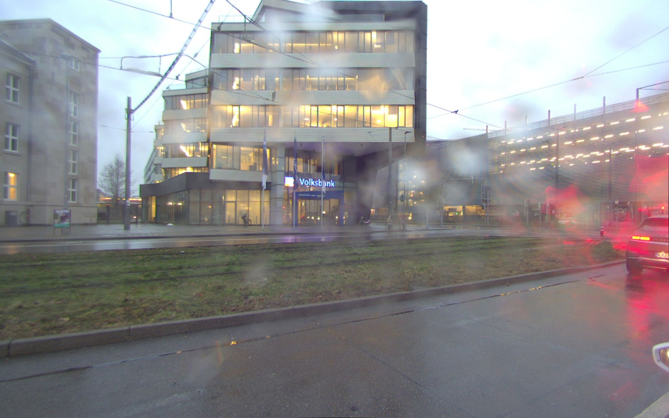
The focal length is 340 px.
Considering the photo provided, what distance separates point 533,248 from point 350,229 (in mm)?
13402

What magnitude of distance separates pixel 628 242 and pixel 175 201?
142 feet

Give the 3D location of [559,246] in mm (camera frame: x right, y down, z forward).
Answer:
(9206, 1403, 14222)

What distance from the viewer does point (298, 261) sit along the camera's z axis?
907 cm

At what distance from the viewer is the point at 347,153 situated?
43006 millimetres

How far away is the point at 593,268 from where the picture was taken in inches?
365

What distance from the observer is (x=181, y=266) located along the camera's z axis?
8353mm

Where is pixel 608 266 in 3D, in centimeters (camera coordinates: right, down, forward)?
(764, 149, 964)

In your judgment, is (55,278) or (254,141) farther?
(254,141)

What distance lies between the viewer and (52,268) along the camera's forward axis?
7.96 m

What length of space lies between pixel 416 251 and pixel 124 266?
8.80 metres

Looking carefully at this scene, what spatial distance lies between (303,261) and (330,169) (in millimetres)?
37931

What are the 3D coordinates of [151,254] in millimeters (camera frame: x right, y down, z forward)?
(-5713, 1263, 10542)

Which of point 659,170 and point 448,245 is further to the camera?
point 659,170

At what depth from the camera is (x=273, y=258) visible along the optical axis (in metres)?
10.2

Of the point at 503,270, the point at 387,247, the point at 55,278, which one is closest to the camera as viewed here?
the point at 55,278

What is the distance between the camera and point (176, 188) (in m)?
40.9

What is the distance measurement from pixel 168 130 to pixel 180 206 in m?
21.7

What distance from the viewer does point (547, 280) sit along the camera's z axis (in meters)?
8.01

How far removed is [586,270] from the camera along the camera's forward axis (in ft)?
30.5

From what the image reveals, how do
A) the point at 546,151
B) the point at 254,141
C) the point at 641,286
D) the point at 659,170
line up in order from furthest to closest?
1. the point at 546,151
2. the point at 254,141
3. the point at 659,170
4. the point at 641,286

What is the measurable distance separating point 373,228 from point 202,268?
19580 mm

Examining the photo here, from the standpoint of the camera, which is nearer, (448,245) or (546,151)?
(448,245)
